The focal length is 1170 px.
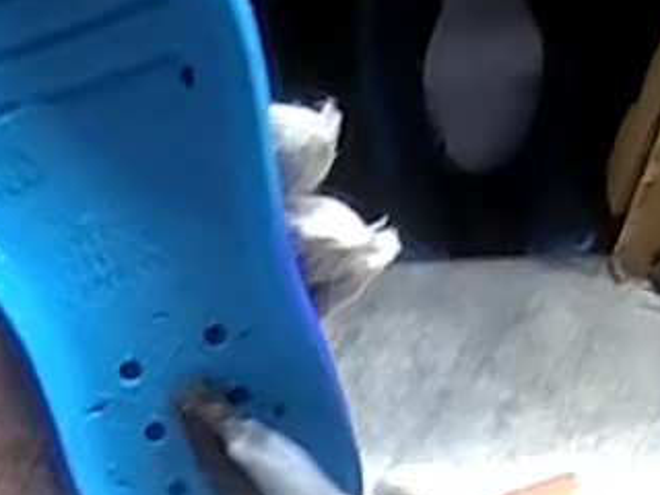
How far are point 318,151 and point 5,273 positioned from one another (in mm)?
76

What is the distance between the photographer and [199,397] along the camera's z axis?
0.288 metres

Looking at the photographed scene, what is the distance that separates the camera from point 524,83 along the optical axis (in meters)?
0.778

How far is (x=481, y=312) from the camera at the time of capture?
64.9 cm

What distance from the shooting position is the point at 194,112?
266mm

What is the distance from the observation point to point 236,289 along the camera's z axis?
0.930ft

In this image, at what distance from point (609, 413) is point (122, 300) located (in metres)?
0.400

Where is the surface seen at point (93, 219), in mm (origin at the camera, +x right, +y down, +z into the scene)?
(-55, -6, 269)

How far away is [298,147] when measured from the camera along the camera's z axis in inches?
10.59

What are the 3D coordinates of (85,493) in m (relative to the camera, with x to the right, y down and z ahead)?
(-0.060, 0.060, 0.279)

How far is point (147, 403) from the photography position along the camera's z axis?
28.8 centimetres

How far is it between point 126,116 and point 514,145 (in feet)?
1.755

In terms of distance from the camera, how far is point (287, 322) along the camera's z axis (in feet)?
0.939

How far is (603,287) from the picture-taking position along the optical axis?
664 millimetres

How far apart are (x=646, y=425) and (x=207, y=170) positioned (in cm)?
40.8

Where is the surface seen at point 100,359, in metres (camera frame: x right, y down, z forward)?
(-0.056, 0.027, 0.279)
